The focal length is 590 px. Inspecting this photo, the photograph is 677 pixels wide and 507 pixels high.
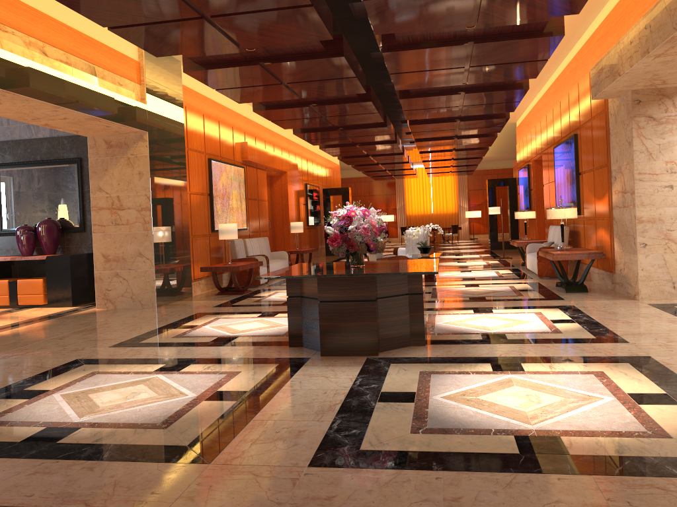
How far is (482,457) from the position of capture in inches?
114

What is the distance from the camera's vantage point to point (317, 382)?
4382 mm

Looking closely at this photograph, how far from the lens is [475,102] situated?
35.2 ft

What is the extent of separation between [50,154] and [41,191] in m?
0.70

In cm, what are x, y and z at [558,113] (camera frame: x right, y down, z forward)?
(450, -238, 1199)

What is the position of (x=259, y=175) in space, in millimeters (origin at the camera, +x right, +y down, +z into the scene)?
(-1987, -1364, 14734)

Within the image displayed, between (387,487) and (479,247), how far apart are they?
21.0m

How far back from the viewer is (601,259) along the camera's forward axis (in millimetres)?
9146

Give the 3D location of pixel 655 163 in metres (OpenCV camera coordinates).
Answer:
(4.08, -0.86, 7.53)

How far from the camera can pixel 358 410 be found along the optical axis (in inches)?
145

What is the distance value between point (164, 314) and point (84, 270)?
2585 mm

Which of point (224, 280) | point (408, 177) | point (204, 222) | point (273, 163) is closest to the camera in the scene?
point (204, 222)

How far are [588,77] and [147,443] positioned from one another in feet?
29.1

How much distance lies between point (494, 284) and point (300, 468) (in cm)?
791

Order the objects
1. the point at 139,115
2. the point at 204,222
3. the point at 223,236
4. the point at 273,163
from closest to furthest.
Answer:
the point at 139,115
the point at 223,236
the point at 204,222
the point at 273,163

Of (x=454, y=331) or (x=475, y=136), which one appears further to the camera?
(x=475, y=136)

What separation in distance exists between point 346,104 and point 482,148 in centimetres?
907

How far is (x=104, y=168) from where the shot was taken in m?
9.23

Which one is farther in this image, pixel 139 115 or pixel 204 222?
pixel 204 222

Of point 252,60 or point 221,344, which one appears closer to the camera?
point 221,344

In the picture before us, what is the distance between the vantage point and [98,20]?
18.8 ft

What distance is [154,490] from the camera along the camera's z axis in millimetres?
2685

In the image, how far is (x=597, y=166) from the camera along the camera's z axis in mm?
9172
